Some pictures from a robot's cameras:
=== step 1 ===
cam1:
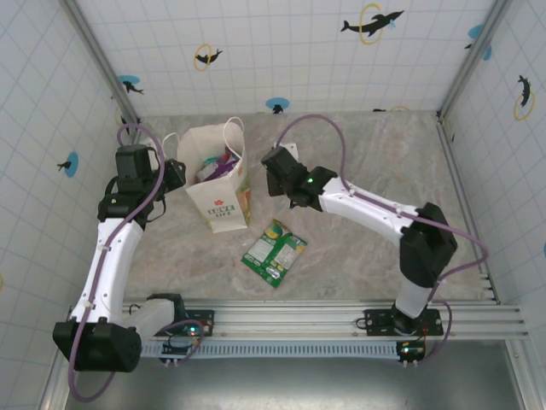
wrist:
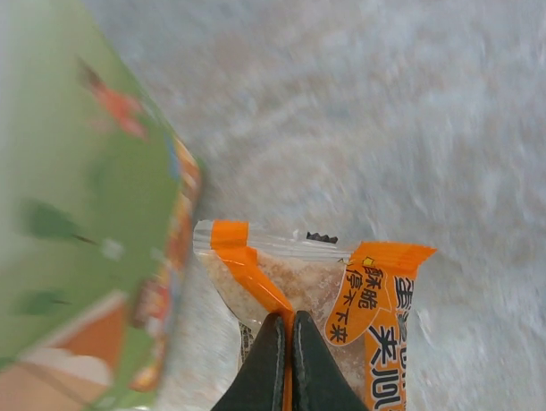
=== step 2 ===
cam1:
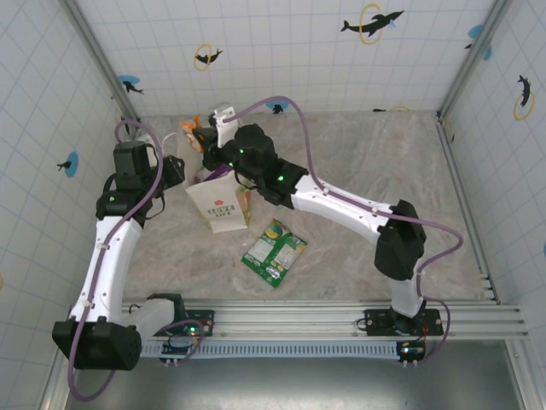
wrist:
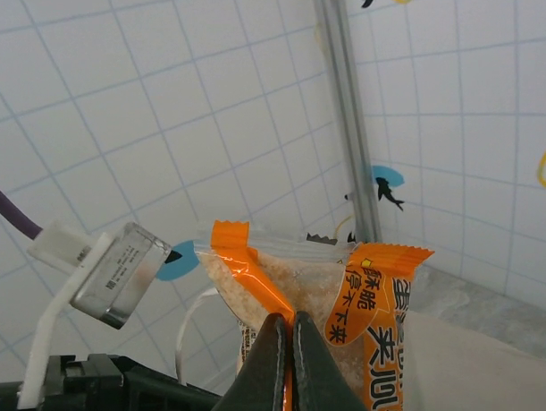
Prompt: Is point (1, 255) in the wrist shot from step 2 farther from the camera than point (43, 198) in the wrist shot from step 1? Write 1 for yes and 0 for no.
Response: 1

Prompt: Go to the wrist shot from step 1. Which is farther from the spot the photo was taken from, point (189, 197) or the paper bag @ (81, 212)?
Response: Point (189, 197)

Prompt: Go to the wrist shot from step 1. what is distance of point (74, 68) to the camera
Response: 13.6 cm

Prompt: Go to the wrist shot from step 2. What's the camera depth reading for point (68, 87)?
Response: 39.7 cm

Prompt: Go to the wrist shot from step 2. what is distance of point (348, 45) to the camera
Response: 57.3 cm

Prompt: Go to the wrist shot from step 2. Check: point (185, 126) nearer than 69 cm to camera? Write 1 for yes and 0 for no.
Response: 1

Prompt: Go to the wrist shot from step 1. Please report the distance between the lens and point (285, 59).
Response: 35.5 cm

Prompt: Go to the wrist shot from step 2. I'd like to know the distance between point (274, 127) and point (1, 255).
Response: 39.7 cm

